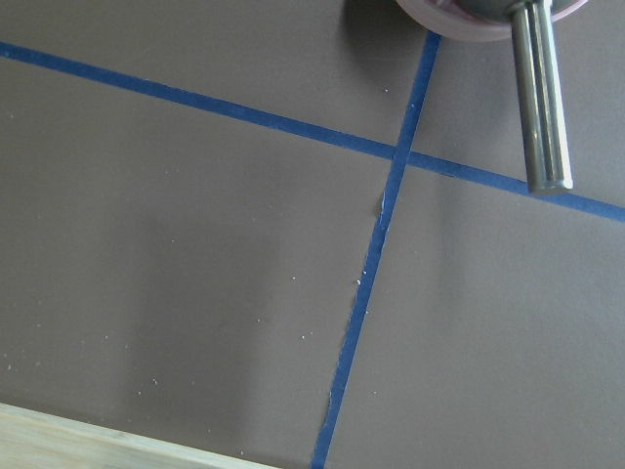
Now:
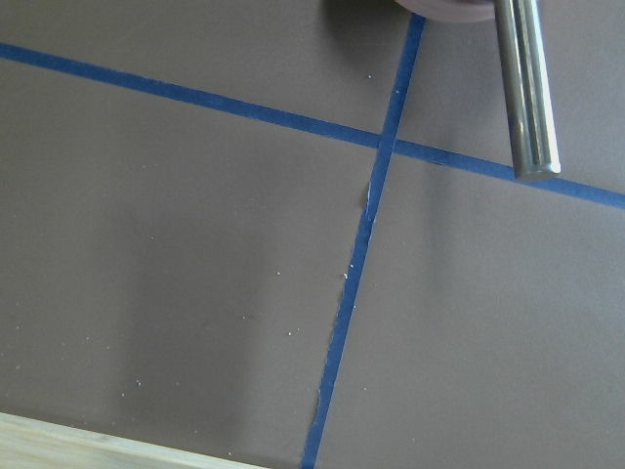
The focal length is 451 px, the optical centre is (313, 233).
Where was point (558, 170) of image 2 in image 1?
[570, 186]
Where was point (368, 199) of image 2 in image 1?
[382, 208]
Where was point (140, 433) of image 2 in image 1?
[155, 431]
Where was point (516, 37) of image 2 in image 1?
[532, 59]
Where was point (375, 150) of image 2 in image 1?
[390, 162]
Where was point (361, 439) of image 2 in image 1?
[370, 441]
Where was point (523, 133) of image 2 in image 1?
[538, 150]
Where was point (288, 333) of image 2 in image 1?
[301, 337]
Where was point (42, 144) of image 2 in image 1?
[68, 147]
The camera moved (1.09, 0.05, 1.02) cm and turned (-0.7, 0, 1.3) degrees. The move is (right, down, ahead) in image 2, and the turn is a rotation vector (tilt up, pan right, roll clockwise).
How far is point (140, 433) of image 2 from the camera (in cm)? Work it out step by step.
Match in image 1: (155, 431)
Lens distortion: small
With the camera's turn undone = (155, 431) rotated by (0.7, 0, -1.3) degrees = (160, 428)
Parallax in x = 160 − 140 = 20 px
Pixels from centre = 160 − 313 = -153 px
Depth = (focal length × move right − pixels from centre × move ahead) / parallax = (451 × 1.09 − (-153) × 1.02) / 20 = (491.59 − (-156.06)) / 20 = 647.65 / 20 = 32.4 cm
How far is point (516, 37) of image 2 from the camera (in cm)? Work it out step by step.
Match in image 1: (532, 59)
Lens distortion: small
With the camera's turn undone = (532, 59) rotated by (0.7, 0, -1.3) degrees = (529, 48)
Parallax in x = 529 − 516 = 13 px
Pixels from centre = 529 − 313 = 216 px
Depth = (focal length × move right − pixels from centre × move ahead) / parallax = (451 × 1.09 − 216 × 1.02) / 13 = (491.59 − 220.32) / 13 = 271.27 / 13 = 20.9 cm
